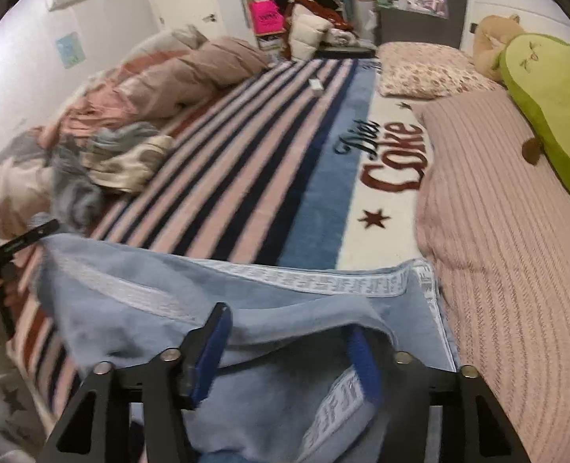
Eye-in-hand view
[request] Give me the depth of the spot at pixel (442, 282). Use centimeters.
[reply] 19.3 centimetres
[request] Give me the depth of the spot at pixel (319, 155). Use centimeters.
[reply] 40.2 centimetres
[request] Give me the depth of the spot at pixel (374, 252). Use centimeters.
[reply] 26.3 centimetres
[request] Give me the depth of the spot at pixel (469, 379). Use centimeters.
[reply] 5.2 centimetres
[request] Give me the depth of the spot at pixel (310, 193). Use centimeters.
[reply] 34.7 centimetres
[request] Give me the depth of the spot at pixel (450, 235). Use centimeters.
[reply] 20.9 centimetres
